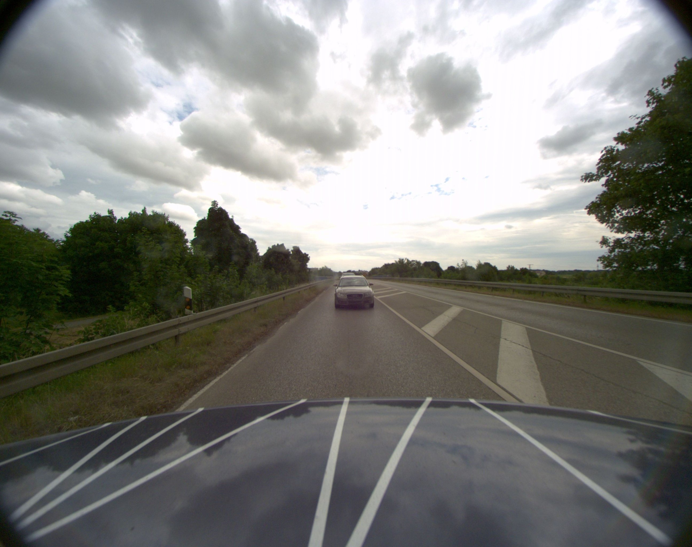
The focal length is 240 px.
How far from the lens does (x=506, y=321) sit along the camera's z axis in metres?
7.62

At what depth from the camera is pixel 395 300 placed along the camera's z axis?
14257mm

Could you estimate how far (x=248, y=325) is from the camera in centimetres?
707

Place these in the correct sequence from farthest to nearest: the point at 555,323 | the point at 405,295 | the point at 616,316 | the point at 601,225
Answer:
the point at 405,295, the point at 601,225, the point at 616,316, the point at 555,323

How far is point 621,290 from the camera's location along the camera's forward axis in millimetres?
9994

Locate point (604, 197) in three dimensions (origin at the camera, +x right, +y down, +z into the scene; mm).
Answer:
(9936, -3043, 9407)

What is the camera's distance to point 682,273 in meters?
8.20

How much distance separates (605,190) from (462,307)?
287 inches

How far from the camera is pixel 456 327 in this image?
714 cm

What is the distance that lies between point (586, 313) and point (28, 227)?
50997 millimetres

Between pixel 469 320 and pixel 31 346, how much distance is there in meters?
9.88

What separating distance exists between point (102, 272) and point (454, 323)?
25.4m

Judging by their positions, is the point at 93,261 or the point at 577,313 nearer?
the point at 577,313

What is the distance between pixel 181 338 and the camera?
4.64 metres

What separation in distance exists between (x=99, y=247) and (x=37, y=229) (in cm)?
2058

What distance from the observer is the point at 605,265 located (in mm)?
11271

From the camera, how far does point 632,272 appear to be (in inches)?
426

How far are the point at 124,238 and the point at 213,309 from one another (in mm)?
18307

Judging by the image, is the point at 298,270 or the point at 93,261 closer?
the point at 93,261

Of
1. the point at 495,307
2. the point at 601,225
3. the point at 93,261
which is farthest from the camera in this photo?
the point at 93,261

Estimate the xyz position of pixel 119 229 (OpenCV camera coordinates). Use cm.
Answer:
(-2014, -417, 2148)

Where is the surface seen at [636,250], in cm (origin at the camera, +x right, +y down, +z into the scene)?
(1266, -112, 1065)

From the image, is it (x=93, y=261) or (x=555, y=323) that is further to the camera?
(x=93, y=261)
